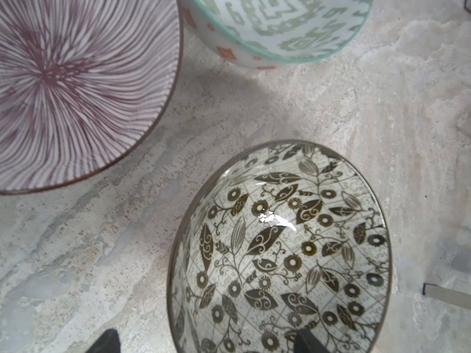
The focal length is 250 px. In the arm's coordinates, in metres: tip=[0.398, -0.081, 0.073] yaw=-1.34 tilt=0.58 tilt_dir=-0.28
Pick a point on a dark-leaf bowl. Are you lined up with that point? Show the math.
Dark-leaf bowl: at (279, 264)
Where the gripper would land: (193, 317)
Gap right in the image ≈ 0.067 m
Gap up in the image ≈ 0.012 m
Image right, in the arm's axes = (cos(yaw), sin(yaw)) = (cos(-1.34), sin(-1.34)) = (0.229, -0.973)
Image up, in the arm's axes = (-sin(yaw), cos(yaw)) = (0.973, 0.229)
Move = gap right × image right + gap up × image up = 0.067 × (0.229, -0.973) + 0.012 × (0.973, 0.229) = (0.027, -0.062) m
Goal = tip + move = (0.398, -0.081) + (0.027, -0.062) = (0.425, -0.143) m
Length of the move = √(0.027² + (-0.062)²) = 0.068 m
Lined up (within 0.02 m)? 0.068 ≥ 0.02, so no
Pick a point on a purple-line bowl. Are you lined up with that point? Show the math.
Purple-line bowl: at (14, 79)
Where the gripper would land: (193, 317)
Gap right in the image ≈ -0.079 m
Gap up in the image ≈ 0.103 m
Image right, in the arm's axes = (cos(yaw), sin(yaw)) = (cos(-1.34), sin(-1.34)) = (0.229, -0.973)
Image up, in the arm's axes = (-sin(yaw), cos(yaw)) = (0.973, 0.229)
Move = gap right × image right + gap up × image up = -0.079 × (0.229, -0.973) + 0.103 × (0.973, 0.229) = (0.082, 0.100) m
Goal = tip + move = (0.398, -0.081) + (0.082, 0.100) = (0.480, 0.019) m
Length of the move = √(0.082² + 0.100²) = 0.129 m
Lined up (within 0.02 m)? 0.129 ≥ 0.02, so no
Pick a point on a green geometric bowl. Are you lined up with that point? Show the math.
Green geometric bowl: at (275, 8)
Where the gripper would land: (193, 317)
Gap right in the image ≈ 0.060 m
Gap up in the image ≈ 0.167 m
Image right, in the arm's axes = (cos(yaw), sin(yaw)) = (cos(-1.34), sin(-1.34)) = (0.229, -0.973)
Image up, in the arm's axes = (-sin(yaw), cos(yaw)) = (0.973, 0.229)
Move = gap right × image right + gap up × image up = 0.060 × (0.229, -0.973) + 0.167 × (0.973, 0.229) = (0.176, -0.020) m
Goal = tip + move = (0.398, -0.081) + (0.176, -0.020) = (0.574, -0.101) m
Length of the move = √(0.176² + (-0.020)²) = 0.177 m
Lined up (within 0.02 m)? 0.177 ≥ 0.02, so no
